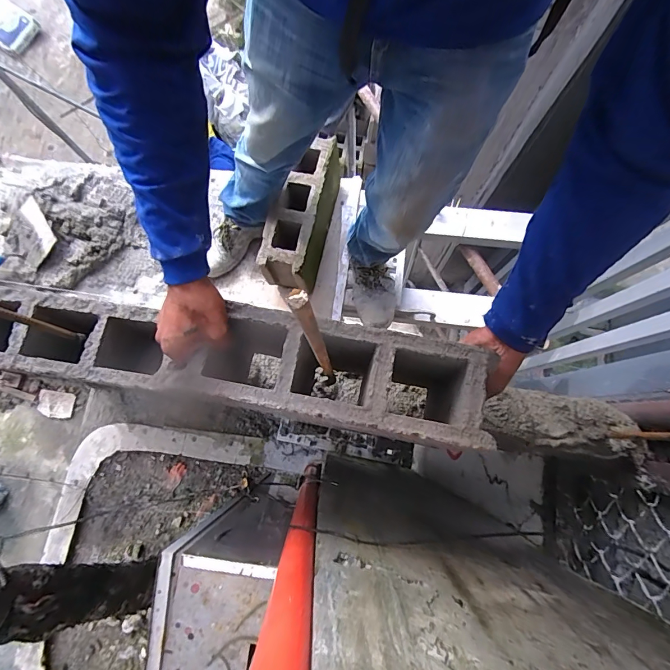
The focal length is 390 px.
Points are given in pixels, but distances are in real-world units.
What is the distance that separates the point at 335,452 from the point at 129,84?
207.6cm

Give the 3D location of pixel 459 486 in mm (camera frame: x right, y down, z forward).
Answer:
(518, 627, 1618)

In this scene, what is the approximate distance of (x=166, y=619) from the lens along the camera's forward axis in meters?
0.76

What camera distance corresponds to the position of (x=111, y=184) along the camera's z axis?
49.76 inches

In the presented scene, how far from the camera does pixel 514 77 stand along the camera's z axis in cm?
48.5

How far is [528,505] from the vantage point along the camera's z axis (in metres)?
1.06

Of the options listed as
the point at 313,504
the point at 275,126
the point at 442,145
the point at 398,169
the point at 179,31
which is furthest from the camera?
the point at 313,504

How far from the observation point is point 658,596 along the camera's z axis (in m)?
0.66

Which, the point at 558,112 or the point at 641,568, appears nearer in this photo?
the point at 641,568

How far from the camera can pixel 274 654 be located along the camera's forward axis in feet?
1.34

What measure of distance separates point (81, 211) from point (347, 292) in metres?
0.85

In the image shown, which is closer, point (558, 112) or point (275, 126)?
point (275, 126)

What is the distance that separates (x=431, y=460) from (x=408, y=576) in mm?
1605

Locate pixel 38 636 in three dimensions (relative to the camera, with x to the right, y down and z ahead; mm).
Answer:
(-1277, 1301, 1684)

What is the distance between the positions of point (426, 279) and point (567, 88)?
61.66 inches

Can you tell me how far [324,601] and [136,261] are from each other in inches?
41.93

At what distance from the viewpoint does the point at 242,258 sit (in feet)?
3.82

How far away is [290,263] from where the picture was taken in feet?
3.13

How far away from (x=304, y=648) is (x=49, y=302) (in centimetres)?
57.3

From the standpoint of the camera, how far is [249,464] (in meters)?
2.69

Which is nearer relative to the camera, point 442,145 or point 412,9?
point 412,9

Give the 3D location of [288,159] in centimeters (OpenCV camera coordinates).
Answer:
(-9.6, -35.8, 79.6)

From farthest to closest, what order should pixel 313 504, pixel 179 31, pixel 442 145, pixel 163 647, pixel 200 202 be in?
pixel 313 504 > pixel 163 647 > pixel 442 145 > pixel 200 202 > pixel 179 31
